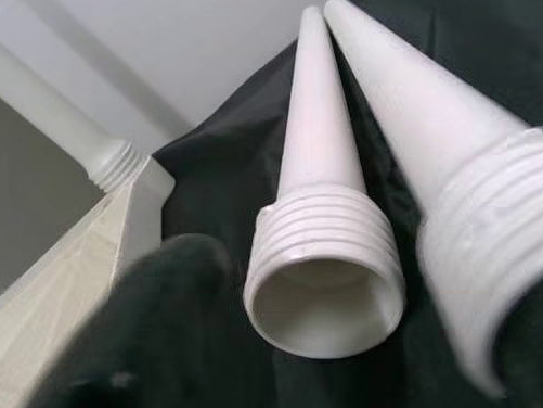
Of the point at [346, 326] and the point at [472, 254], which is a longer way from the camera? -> The point at [346, 326], by depth.
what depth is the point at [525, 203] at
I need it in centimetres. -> 7.4 centimetres.
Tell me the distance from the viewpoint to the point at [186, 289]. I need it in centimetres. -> Somewhere near 7.8 centimetres.
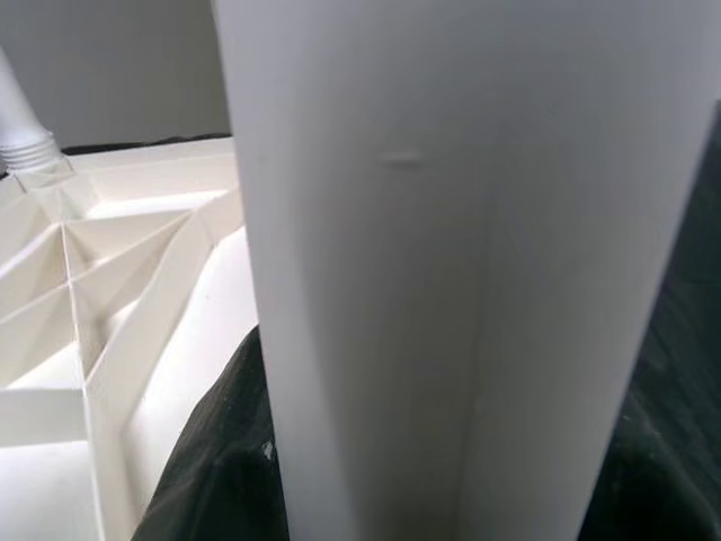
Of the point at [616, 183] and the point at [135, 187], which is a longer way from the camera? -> The point at [135, 187], by depth.
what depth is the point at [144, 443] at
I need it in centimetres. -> 16.8 centimetres.
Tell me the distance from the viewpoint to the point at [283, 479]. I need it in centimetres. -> Somewhere near 6.1 centimetres.
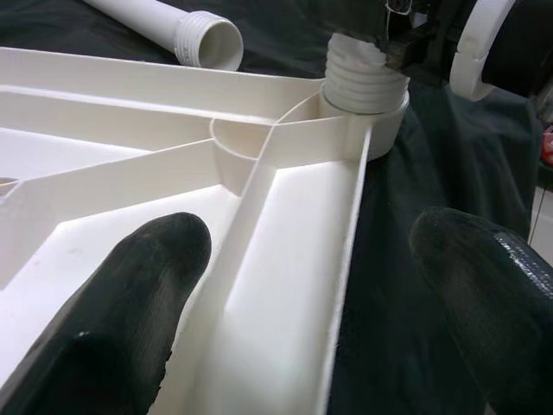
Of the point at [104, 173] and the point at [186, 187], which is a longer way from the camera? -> The point at [186, 187], by depth.
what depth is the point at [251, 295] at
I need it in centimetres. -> 14.3 centimetres.
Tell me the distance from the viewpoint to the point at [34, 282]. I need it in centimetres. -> Somewhere near 16.3 centimetres.
